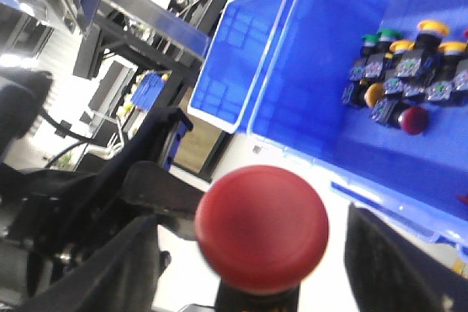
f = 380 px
[INFO] hand lateral shift for the blue box at (404, 177): right by 206mm
[INFO] fingertips to the blue box at (404, 177) along approach axis: 345mm
